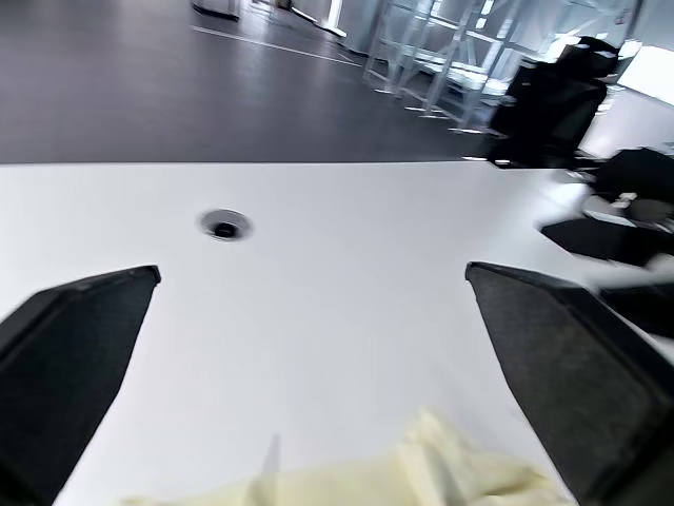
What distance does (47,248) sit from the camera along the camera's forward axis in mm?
297

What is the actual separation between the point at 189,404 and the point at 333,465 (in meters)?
0.112

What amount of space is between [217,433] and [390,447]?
127mm

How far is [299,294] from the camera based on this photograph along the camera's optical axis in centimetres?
33.8

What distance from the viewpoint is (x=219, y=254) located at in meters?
0.351

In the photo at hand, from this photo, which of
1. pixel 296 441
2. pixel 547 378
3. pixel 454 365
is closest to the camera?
pixel 547 378

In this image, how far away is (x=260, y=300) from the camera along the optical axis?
0.318 m

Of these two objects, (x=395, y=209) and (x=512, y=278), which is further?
(x=395, y=209)

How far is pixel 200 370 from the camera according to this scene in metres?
0.250

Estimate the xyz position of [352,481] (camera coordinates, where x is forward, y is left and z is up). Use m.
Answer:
(0.220, -0.011, -0.146)

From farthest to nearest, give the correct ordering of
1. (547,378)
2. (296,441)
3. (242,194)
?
(242,194) → (296,441) → (547,378)

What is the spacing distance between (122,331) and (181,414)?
0.576 feet

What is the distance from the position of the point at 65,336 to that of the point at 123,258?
29.3 cm

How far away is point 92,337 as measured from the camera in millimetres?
70

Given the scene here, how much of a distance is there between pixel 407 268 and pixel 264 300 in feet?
0.656

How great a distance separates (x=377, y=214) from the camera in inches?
20.06

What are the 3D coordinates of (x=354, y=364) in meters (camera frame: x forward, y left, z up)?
(0.292, -0.016, -0.088)

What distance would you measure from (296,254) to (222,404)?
0.634ft

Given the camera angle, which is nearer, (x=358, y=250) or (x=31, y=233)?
(x=31, y=233)

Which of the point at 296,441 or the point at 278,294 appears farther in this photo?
the point at 278,294

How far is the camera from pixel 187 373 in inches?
9.70

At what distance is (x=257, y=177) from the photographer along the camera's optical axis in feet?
1.612

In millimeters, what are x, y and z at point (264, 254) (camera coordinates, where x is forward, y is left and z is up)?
(370, 84, 16)
